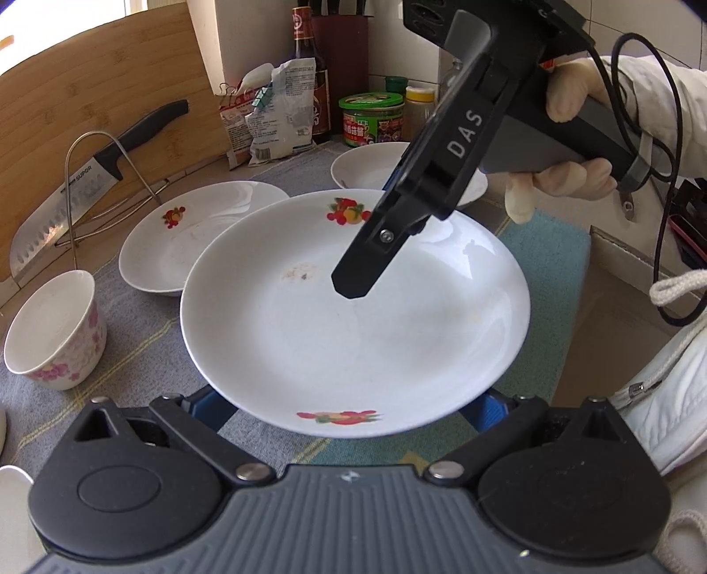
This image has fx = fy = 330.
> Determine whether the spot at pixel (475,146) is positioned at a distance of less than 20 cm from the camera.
yep
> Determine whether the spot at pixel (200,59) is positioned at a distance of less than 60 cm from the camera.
yep
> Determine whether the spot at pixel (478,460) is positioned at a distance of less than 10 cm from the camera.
yep
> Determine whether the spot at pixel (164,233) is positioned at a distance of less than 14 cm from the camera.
nope
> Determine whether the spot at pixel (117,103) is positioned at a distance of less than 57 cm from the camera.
yep
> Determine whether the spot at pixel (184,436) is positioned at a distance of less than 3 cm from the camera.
nope
